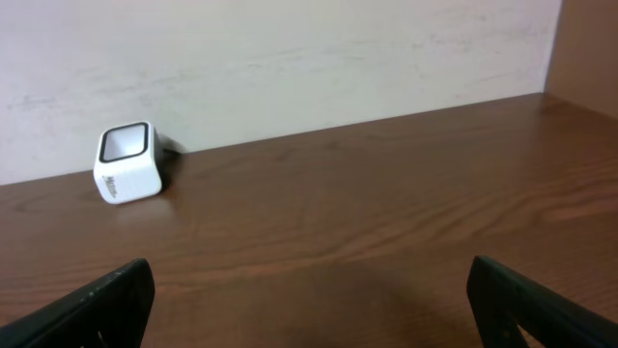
Please report the distance between the lens and point (x=122, y=187). [cm]
Answer:
Estimated at 45.9cm.
Distance between point (x=293, y=186) and point (x=168, y=218) please
[cm]
Answer:
They're about 17.6cm apart.
What is the depth separation between point (x=453, y=257) and point (x=293, y=186), the farther of the two in cm?
Answer:
Close to 15.0cm.
Need the farther of point (x=290, y=256) and point (x=146, y=240) from the camera.
Answer:
Point (x=146, y=240) is the farther one.
Tell me how far into the scene point (x=482, y=330) sits, measured from the camera. [cm]
Answer:
About 8.9cm.
